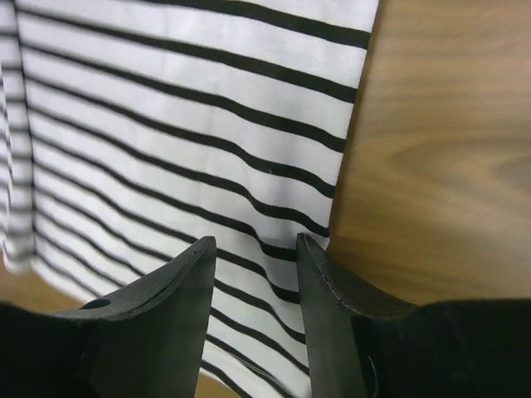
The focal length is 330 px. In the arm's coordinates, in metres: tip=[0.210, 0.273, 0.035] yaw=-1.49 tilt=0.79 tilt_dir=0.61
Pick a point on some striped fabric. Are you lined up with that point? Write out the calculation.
Striped fabric: at (188, 119)
Going straight down, the gripper lands at: (265, 237)
Gap right in the picture ≈ -0.040 m
Gap up in the picture ≈ 0.056 m
Picture right, in the arm's axes = (cos(yaw), sin(yaw)) = (cos(-1.49), sin(-1.49)) = (0.081, -0.997)
Picture up, in the arm's axes = (-sin(yaw), cos(yaw)) = (0.997, 0.081)
Move = gap right × picture right + gap up × picture up = -0.040 × (0.081, -0.997) + 0.056 × (0.997, 0.081) = (0.053, 0.044) m
Goal = tip + move = (0.210, 0.273) + (0.053, 0.044) = (0.263, 0.317) m
Distance to move = √(0.053² + 0.044²) = 0.069 m
Lined up (within 0.02 m)? 0.069 ≥ 0.02, so no
